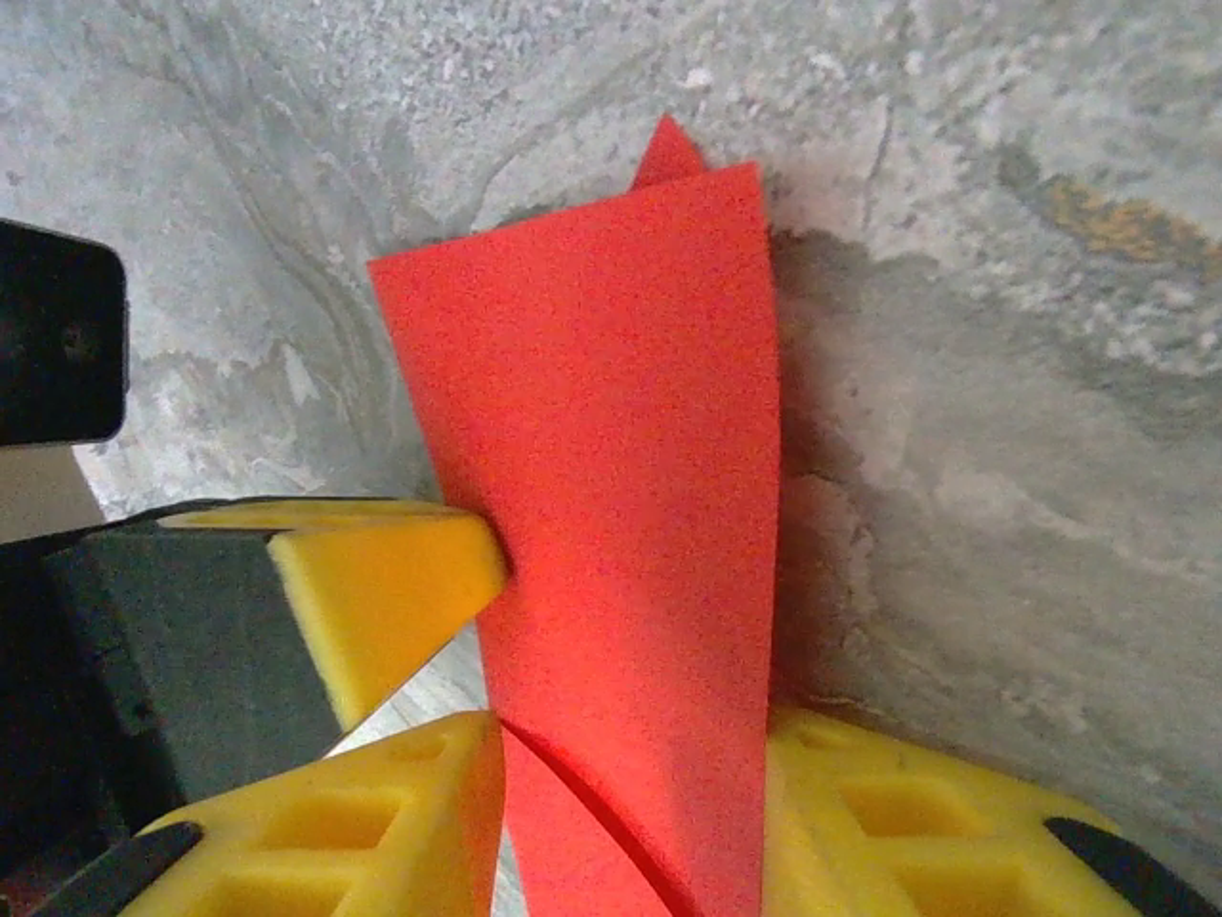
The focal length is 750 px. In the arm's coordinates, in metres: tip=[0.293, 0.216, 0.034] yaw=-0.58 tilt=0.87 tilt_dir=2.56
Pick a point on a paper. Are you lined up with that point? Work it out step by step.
Paper: at (587, 348)
Where the gripper would land if lowered vertically: (708, 683)
Gap right in the picture ≈ -0.024 m
Gap up in the picture ≈ 0.042 m
Picture right, in the arm's axes = (cos(yaw), sin(yaw)) = (cos(-0.58), sin(-0.58)) = (0.836, -0.548)
Picture up, in the arm's axes = (-sin(yaw), cos(yaw)) = (0.548, 0.836)
Move = gap right × picture right + gap up × picture up = -0.024 × (0.836, -0.548) + 0.042 × (0.548, 0.836) = (0.003, 0.048) m
Goal = tip + move = (0.293, 0.216) + (0.003, 0.048) = (0.296, 0.264) m
Distance to move = √(0.003² + 0.048²) = 0.048 m
Lined up (within 0.02 m)? 0.048 ≥ 0.02, so no
